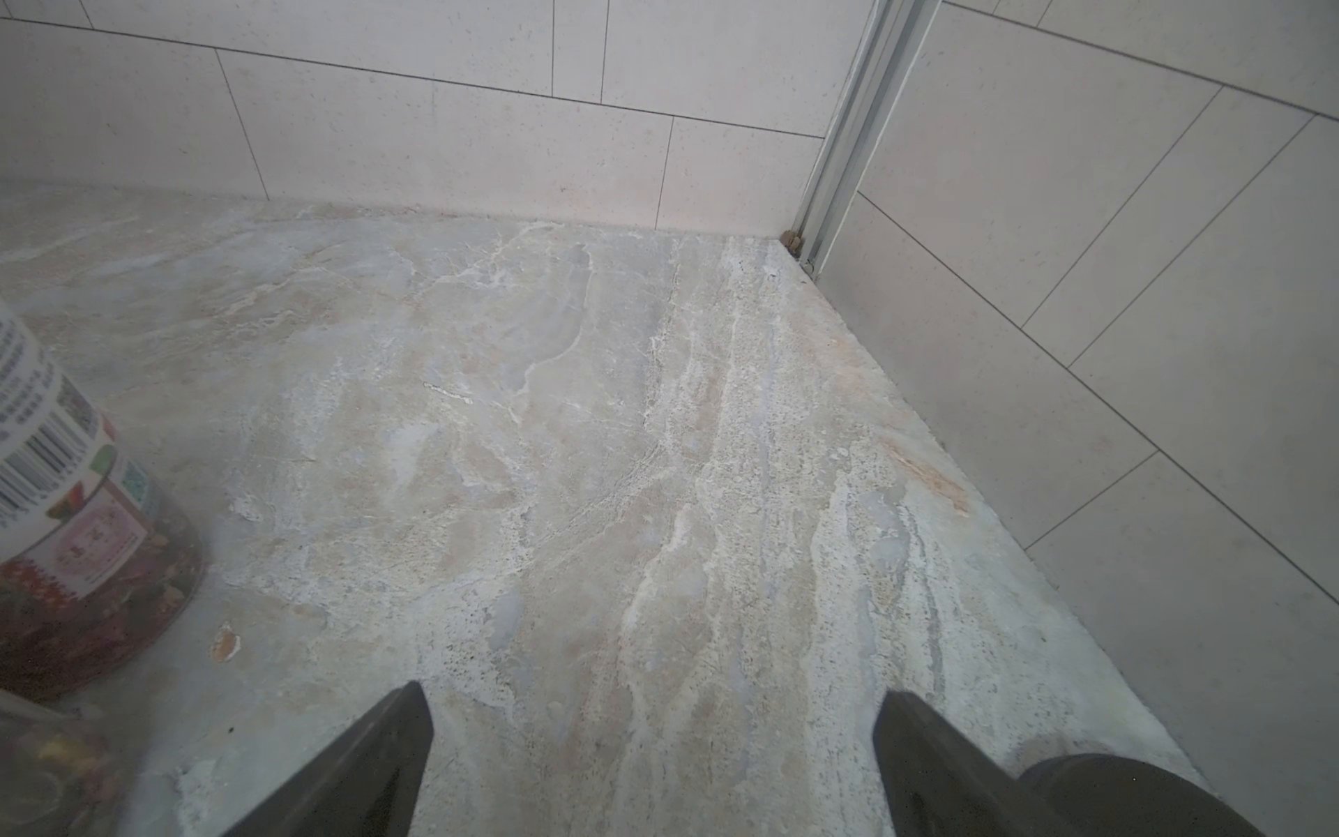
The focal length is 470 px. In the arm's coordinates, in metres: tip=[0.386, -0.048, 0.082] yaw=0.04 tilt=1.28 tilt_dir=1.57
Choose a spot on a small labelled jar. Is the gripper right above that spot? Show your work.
Small labelled jar: pixel (100, 542)
Where the gripper would land: (617, 797)
Gap right in the picture ~ -0.146 m
Gap up in the picture ~ 0.039 m
Picture right, in the arm's axes = (cos(yaw), sin(yaw)) = (cos(0.04), sin(0.04)) = (0.999, 0.040)
Picture up, in the arm's axes = (-sin(yaw), cos(yaw)) = (-0.040, 0.999)
Move = gap right * picture right + gap up * picture up = -0.146 * (0.999, 0.040) + 0.039 * (-0.040, 0.999) = (-0.147, 0.033) m
New position = tip + move = (0.386, -0.048) + (-0.147, 0.033) = (0.239, -0.015) m
Length of the move = sqrt((-0.147)**2 + 0.033**2) = 0.151 m
Lined up (within 0.02 m)? 0.151 >= 0.02, so no
